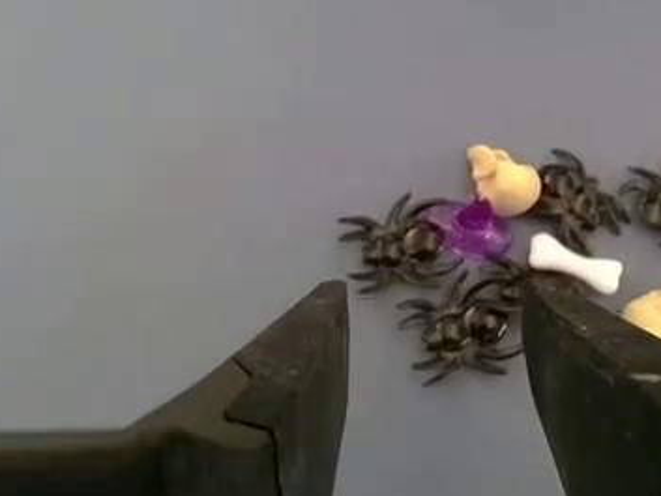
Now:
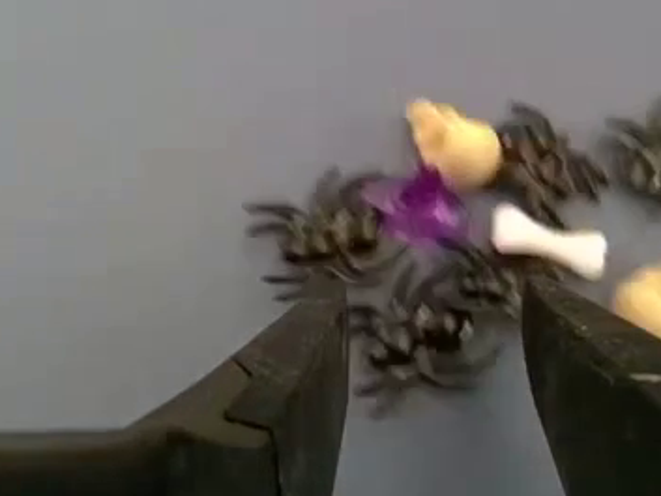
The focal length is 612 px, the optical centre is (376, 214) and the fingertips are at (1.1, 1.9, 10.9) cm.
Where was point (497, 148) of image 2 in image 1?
[537, 185]
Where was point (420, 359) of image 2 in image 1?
[466, 346]
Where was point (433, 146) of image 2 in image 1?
[486, 181]
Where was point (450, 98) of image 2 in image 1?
[503, 141]
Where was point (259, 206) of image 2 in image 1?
[349, 219]
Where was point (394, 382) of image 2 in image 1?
[443, 363]
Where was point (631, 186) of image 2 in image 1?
[648, 222]
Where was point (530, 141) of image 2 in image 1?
[566, 181]
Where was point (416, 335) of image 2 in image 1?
[463, 328]
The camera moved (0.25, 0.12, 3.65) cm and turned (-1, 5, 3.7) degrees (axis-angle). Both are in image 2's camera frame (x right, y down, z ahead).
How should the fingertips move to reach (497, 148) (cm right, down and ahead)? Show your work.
Match in image 1: (537, 185)
Lens distortion: small
With the camera's turn undone = (537, 185) rotated by (1, -5, -3.7) degrees = (479, 166)
Disparity in x = 479 - 497 = -18 px
Pixels from centre = 479 - 376 = 103 px
Depth = (focal length * move right - pixels from centre * move ahead) / disparity = (612 * 0.25 - 103 * 3.65) / (-18) = (153 - 375.95) / (-18) = -222.95 / (-18) = 12.4 cm
Right of the camera = (x - centre x) * depth / focal length = (497 - 376) * 12.4 / 612 = 2.5 cm
Down from the camera = (y - centre y) * depth / focal length = (148 - 214) * 12.4 / 612 = -1.3 cm
From the fingertips = (right, down, depth) - fingertips = (2.5, -1.3, 12.4) - (1.1, 1.9, 10.9) = (1.4, -3.2, 1.5) cm
Between the fingers? no
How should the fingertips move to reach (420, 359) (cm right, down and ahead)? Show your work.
Match in image 1: (466, 346)
Lens distortion: small
With the camera's turn undone = (466, 346) rotated by (1, -5, -3.7) degrees = (420, 329)
Disparity in y = 329 - 359 = -30 px
Pixels from centre = 329 - 214 = 115 px
Depth = (focal length * move down - pixels from centre * move ahead) / disparity = (612 * 0.12 - 115 * 3.65) / (-30) = (73.44 - 419.75) / (-30) = -346.31 / (-30) = 11.5 cm
Right of the camera = (x - centre x) * depth / focal length = (420 - 376) * 11.5 / 612 = 0.8 cm
Down from the camera = (y - centre y) * depth / focal length = (359 - 214) * 11.5 / 612 = 2.7 cm
From the fingertips = (right, down, depth) - fingertips = (0.8, 2.7, 11.5) - (1.1, 1.9, 10.9) = (-0.3, 0.8, 0.6) cm
Between the fingers? maybe
